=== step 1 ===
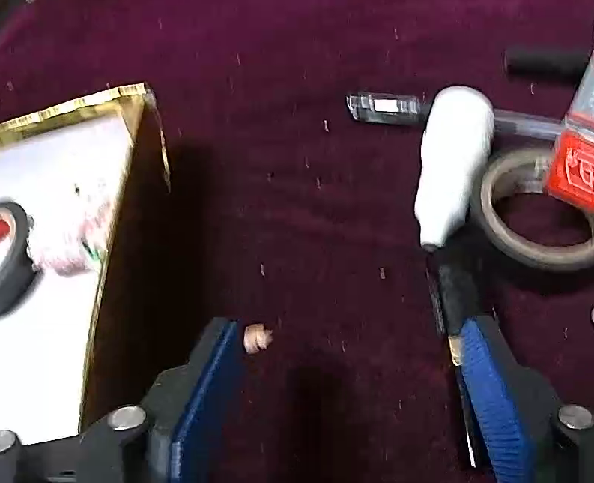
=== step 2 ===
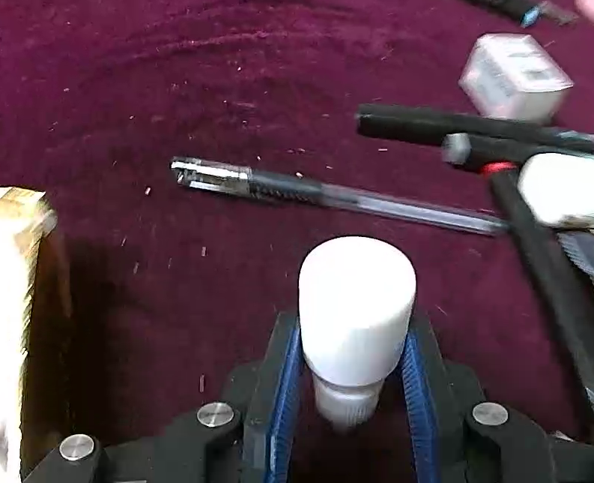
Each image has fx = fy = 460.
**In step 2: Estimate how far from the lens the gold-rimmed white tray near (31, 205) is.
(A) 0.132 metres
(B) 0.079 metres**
A

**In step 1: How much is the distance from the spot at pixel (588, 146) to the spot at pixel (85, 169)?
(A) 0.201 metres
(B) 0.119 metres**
A

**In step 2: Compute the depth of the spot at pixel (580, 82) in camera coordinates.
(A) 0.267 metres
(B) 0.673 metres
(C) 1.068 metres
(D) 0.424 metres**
A

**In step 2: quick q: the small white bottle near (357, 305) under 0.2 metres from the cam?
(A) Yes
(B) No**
A

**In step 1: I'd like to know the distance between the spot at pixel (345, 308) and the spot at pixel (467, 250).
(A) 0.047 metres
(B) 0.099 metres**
A

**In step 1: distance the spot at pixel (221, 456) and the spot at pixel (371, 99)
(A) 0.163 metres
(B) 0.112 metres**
A

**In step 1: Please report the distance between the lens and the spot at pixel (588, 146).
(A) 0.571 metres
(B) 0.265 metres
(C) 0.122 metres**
C

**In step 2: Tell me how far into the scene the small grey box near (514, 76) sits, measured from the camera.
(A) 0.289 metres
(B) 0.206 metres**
B

